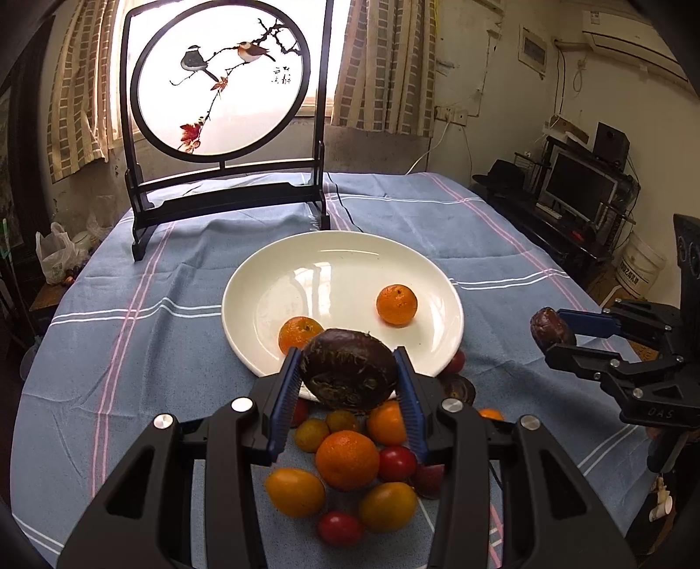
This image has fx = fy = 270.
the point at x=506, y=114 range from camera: 105.2 cm
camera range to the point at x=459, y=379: 22.0 cm
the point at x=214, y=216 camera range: 45.8 cm
